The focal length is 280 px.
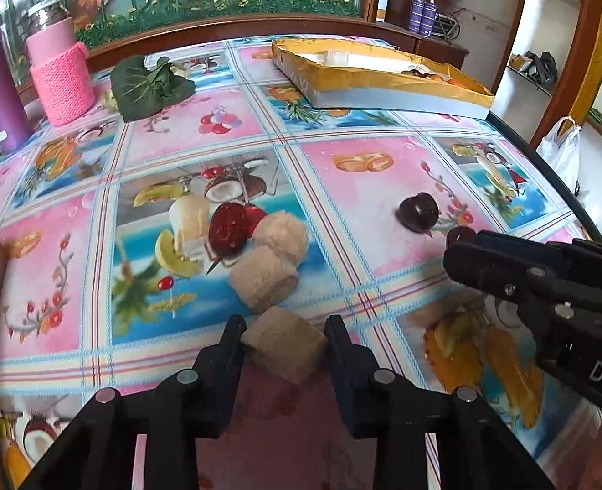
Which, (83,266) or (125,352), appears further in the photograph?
(83,266)

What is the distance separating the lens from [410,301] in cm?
14.4

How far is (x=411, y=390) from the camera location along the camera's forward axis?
7.0 cm

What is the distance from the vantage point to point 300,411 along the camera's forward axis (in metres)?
0.107

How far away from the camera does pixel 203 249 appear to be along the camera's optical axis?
153mm

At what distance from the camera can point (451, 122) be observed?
296 mm

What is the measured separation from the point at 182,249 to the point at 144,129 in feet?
0.545

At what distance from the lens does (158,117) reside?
246 millimetres

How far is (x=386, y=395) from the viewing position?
0.229ft

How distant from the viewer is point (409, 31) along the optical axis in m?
1.046

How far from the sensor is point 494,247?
115 mm

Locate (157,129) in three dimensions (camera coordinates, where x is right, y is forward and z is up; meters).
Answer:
(-0.137, 0.230, 0.113)

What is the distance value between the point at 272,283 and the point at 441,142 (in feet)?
0.804

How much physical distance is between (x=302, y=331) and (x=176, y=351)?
6.3 centimetres

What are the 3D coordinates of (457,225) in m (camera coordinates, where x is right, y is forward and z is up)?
(0.115, 0.184, 0.015)

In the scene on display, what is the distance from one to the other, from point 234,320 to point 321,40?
429 millimetres

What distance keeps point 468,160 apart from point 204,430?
11.92 inches

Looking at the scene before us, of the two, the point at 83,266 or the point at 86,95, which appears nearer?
the point at 83,266

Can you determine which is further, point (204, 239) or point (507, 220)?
point (507, 220)

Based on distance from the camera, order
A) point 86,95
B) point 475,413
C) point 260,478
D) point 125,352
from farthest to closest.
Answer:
point 86,95 → point 125,352 → point 260,478 → point 475,413

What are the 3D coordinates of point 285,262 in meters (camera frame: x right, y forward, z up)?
(-0.007, 0.128, -0.008)

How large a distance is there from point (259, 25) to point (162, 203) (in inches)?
45.24

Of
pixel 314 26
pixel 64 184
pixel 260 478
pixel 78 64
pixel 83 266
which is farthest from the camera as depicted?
pixel 314 26
